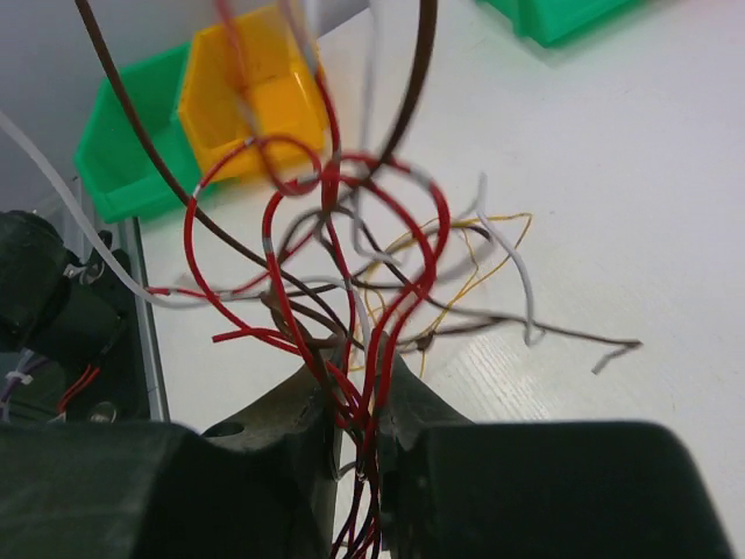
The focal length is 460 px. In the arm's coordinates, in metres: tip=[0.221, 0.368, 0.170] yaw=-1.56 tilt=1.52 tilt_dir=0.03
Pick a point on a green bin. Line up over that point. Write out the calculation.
Green bin: pixel (125, 186)
Where the gripper would land: (448, 459)
Offset right in the image ≈ -0.276 m
Offset up in the image ≈ 0.267 m
Image right, in the arm's axes = (cos(yaw), sin(yaw)) = (cos(-1.56), sin(-1.56)) = (0.011, -1.000)
Image up, in the arm's axes = (-sin(yaw), cos(yaw)) = (1.000, 0.011)
Move = offset right * image right + offset up * image up = -0.276 * (0.011, -1.000) + 0.267 * (1.000, 0.011) = (0.264, 0.279) m
Target = tip + move = (0.221, 0.368) + (0.264, 0.279) = (0.485, 0.647) m
Distance to move = sqrt(0.264^2 + 0.279^2) = 0.384 m
Lined up already (within 0.02 m)? 0.384 >= 0.02, so no
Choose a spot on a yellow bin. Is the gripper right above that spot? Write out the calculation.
Yellow bin: pixel (281, 92)
Where the gripper would land: (448, 459)
Offset right in the image ≈ -0.141 m
Offset up in the image ≈ 0.405 m
Image right, in the arm's axes = (cos(yaw), sin(yaw)) = (cos(-1.56), sin(-1.56)) = (0.011, -1.000)
Image up, in the arm's axes = (-sin(yaw), cos(yaw)) = (1.000, 0.011)
Move = offset right * image right + offset up * image up = -0.141 * (0.011, -1.000) + 0.405 * (1.000, 0.011) = (0.403, 0.145) m
Target = tip + move = (0.221, 0.368) + (0.403, 0.145) = (0.624, 0.513) m
Distance to move = sqrt(0.403^2 + 0.145^2) = 0.428 m
Lined up (within 0.02 m)? 0.428 >= 0.02, so no
